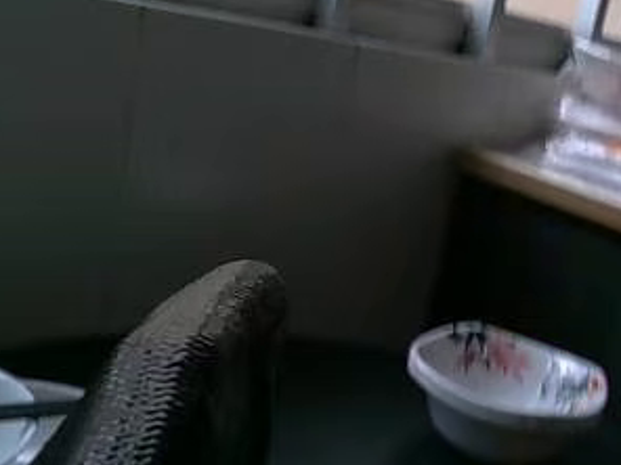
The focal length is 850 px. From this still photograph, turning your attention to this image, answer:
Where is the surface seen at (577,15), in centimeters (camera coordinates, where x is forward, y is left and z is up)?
(99.8, -32.3, 26.2)

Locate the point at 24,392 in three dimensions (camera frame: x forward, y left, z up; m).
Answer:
(0.444, 0.143, -0.081)

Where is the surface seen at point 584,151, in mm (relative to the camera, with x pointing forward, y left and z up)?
(806, -266, 78)

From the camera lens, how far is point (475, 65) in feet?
2.64

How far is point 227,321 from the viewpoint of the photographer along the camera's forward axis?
3.21 inches

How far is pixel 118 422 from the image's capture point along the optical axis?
2.59 inches

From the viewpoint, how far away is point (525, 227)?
2.510 feet

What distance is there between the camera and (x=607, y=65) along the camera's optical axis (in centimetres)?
83.2

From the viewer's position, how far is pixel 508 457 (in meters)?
0.53

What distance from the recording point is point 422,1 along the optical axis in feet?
2.85

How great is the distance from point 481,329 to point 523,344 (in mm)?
32

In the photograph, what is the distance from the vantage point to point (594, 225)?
71.1cm

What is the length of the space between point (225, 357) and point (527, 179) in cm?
70.8

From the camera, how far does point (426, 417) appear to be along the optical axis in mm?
606

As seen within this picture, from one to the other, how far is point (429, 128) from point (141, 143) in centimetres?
28.9

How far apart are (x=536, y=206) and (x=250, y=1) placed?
0.31m
